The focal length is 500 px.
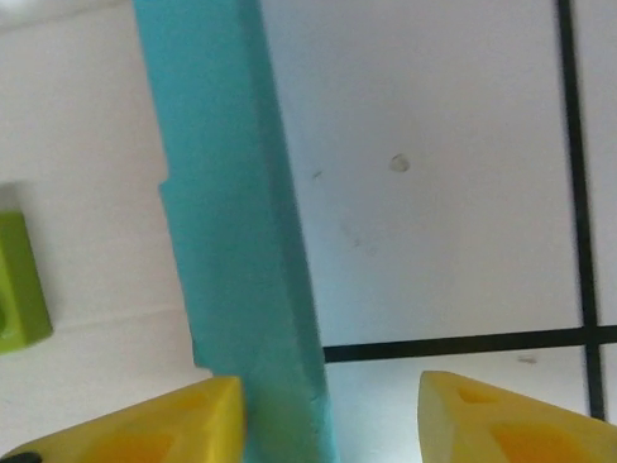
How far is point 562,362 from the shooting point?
0.108 m

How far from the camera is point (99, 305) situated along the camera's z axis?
122 millimetres

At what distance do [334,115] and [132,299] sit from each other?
2.53 inches

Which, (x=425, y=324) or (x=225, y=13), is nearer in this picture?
(x=225, y=13)

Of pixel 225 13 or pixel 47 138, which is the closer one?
pixel 225 13

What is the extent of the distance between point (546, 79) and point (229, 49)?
67 millimetres

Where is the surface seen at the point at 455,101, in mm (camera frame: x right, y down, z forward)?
(32, -28, 106)

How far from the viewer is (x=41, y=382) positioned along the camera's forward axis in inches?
4.95

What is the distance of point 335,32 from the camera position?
0.108 meters

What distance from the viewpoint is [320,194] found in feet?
0.367

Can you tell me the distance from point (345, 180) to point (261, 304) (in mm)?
36

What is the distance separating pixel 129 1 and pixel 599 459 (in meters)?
0.124

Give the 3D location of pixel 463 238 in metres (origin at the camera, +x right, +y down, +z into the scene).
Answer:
(0.034, 0.001, 0.109)

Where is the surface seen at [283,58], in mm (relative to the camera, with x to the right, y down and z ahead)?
(-5, -38, 110)

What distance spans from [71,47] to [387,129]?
77 millimetres

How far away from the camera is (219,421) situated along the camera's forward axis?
0.253 ft

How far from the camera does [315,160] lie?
0.366 feet

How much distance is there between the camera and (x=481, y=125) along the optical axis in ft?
0.347

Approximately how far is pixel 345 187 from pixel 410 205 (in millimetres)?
15

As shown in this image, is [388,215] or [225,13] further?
[388,215]

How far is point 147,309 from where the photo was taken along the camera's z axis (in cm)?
12.0
